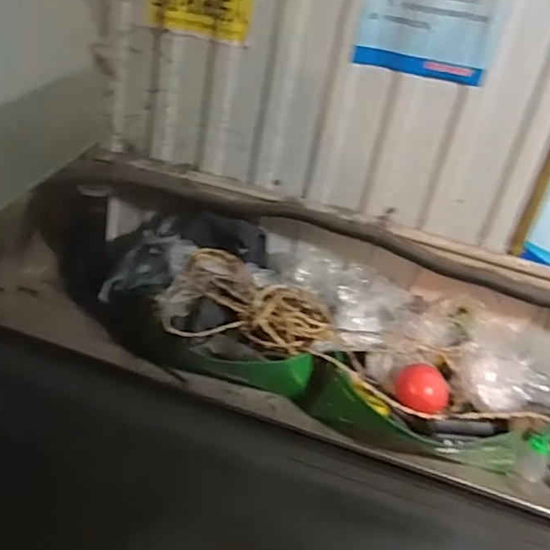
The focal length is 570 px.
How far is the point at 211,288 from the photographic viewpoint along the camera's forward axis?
38.46 inches

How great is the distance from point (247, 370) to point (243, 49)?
553mm

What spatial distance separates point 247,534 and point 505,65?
882 mm

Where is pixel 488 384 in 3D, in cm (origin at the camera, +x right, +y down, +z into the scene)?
(33.0, 15.9, 99.1)

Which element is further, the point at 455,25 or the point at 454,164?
the point at 454,164

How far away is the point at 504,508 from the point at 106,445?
0.642m

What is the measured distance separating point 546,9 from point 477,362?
55.3 cm

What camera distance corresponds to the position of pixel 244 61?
36.22 inches

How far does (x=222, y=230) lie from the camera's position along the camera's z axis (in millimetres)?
1041

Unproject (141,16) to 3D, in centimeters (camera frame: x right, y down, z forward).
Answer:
(-23.0, -44.7, 90.3)

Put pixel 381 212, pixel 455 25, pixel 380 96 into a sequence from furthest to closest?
pixel 381 212 > pixel 380 96 > pixel 455 25

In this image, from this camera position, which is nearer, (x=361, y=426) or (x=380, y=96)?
(x=380, y=96)

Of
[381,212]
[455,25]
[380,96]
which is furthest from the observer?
[381,212]

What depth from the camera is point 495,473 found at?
100.8 centimetres

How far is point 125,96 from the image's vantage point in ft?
3.237

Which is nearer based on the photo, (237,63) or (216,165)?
(237,63)

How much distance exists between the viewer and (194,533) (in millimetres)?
1084

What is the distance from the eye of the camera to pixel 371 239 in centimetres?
102.2

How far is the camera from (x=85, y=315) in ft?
4.012

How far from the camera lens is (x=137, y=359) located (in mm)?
1070

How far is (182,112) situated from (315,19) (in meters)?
0.289

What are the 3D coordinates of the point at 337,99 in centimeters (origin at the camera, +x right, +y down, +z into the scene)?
(10.5, -29.7, 93.0)

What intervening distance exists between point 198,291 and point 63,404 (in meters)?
0.300
